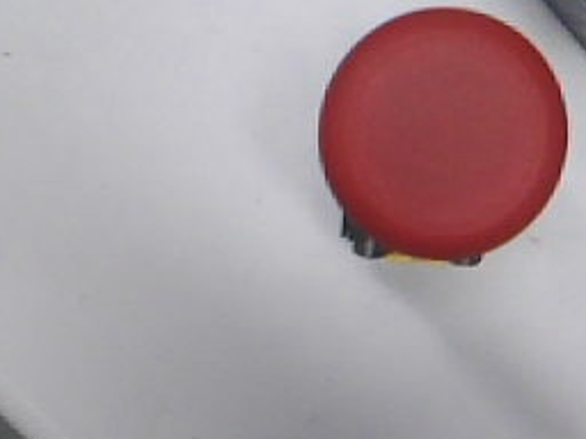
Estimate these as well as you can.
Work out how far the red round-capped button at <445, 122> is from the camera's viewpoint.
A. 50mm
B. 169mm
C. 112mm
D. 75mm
B
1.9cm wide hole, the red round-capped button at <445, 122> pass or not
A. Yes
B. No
B
